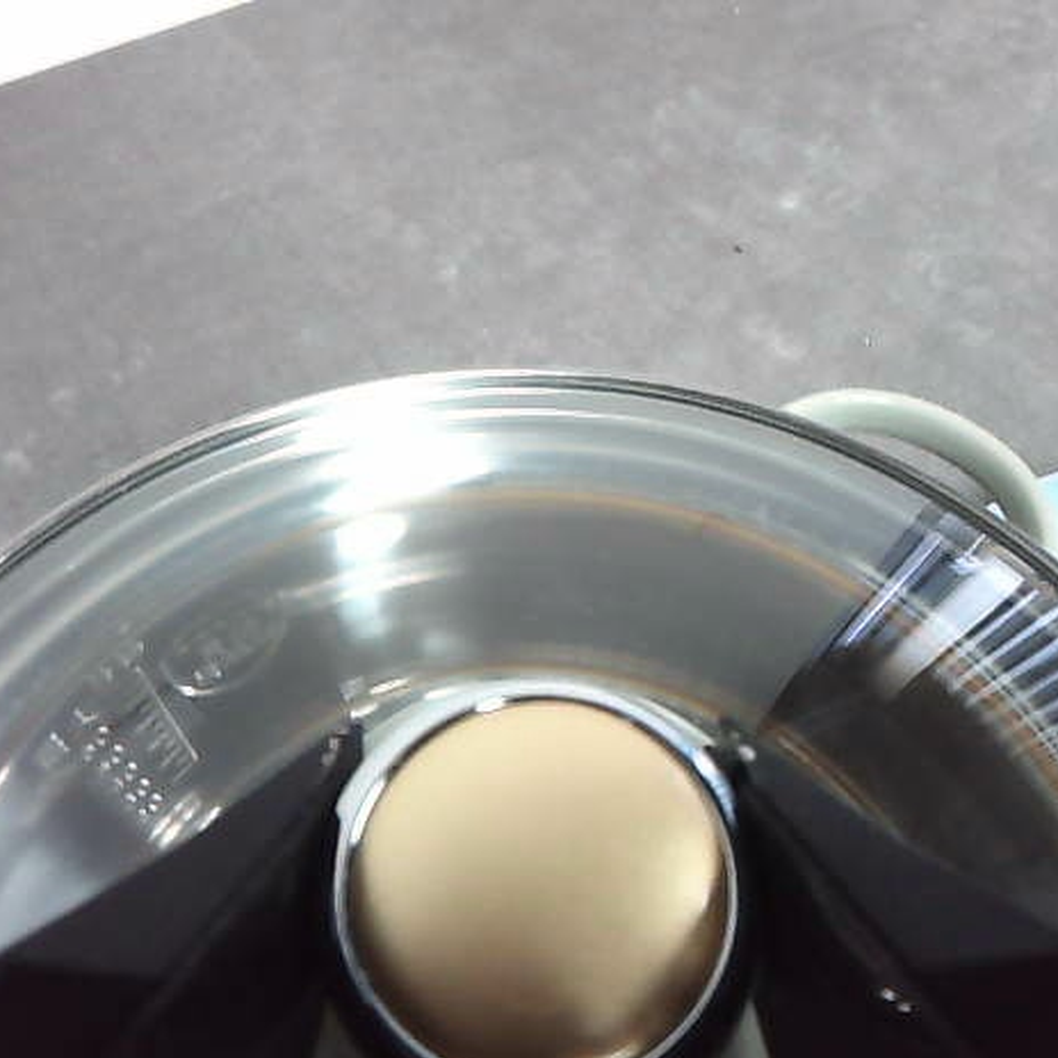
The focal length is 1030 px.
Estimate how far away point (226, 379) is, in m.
0.40
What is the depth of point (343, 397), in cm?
21.0
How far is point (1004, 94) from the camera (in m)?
0.51
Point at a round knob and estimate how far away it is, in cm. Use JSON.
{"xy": [543, 883], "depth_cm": 10.0}
